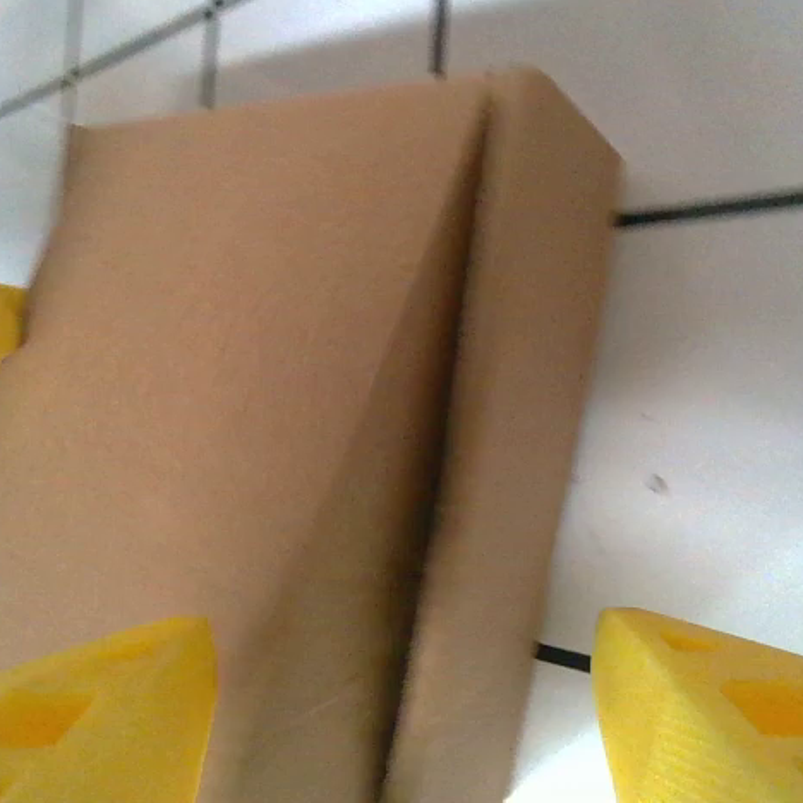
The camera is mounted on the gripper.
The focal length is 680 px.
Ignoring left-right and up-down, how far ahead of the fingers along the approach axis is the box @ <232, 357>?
roughly 0.056 m
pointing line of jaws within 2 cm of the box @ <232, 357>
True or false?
false
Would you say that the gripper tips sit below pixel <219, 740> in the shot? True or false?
false
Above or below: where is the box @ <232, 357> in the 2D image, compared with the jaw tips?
above
